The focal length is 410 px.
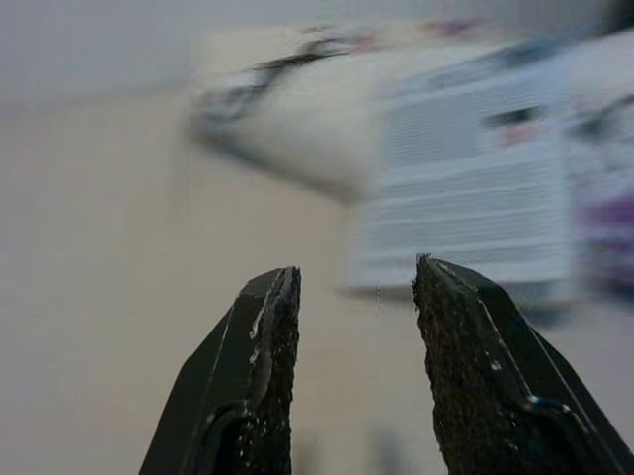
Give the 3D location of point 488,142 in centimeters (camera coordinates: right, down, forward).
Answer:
(12.4, -7.1, 29.3)

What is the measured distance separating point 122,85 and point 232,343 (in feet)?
3.083

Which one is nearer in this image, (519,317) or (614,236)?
(519,317)

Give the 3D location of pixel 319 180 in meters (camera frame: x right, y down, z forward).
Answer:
(0.000, -0.060, 0.407)

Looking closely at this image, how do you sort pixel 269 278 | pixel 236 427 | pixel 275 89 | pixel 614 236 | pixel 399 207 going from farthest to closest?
pixel 275 89
pixel 399 207
pixel 614 236
pixel 269 278
pixel 236 427

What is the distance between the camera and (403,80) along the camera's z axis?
0.365 m

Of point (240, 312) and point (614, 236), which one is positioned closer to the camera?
point (240, 312)

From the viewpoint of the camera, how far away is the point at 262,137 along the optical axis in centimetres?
45.1

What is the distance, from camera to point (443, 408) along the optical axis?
84mm

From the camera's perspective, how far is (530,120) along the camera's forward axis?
0.935ft

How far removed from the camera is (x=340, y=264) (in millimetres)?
299

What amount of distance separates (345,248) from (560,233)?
0.145 meters

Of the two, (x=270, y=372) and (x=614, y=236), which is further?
(x=614, y=236)

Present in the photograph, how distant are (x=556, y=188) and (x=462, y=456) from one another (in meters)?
0.236

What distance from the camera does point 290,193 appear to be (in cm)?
39.6

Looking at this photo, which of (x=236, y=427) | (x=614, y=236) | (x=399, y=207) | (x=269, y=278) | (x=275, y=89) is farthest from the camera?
(x=275, y=89)

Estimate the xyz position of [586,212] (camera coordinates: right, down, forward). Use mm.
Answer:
(168, -18, 250)

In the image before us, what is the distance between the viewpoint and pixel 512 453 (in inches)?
2.41

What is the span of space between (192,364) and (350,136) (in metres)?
0.331

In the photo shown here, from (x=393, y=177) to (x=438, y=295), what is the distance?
0.262 meters

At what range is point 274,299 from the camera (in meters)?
0.082

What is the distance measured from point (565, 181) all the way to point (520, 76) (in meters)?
0.108

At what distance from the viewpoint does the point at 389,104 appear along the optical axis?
356 millimetres
